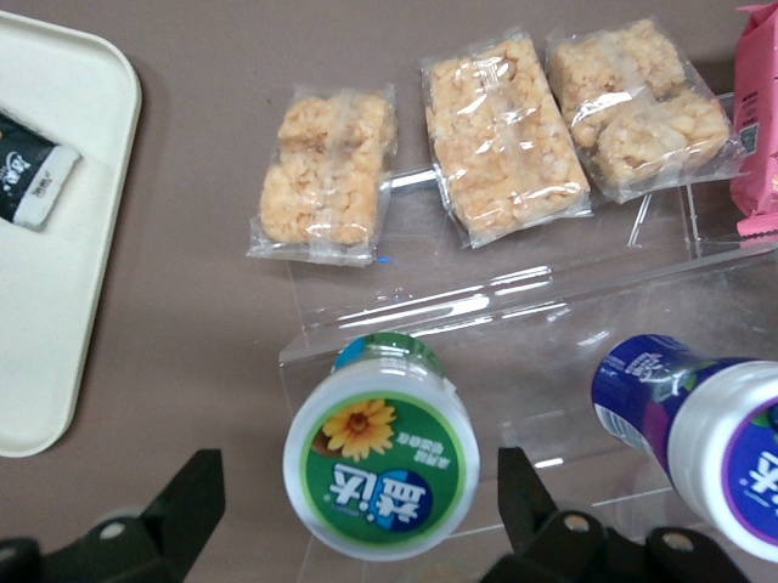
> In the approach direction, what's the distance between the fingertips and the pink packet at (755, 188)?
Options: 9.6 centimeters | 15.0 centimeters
9.6 centimeters
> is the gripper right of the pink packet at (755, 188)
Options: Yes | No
No
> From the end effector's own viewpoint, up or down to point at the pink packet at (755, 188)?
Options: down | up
up
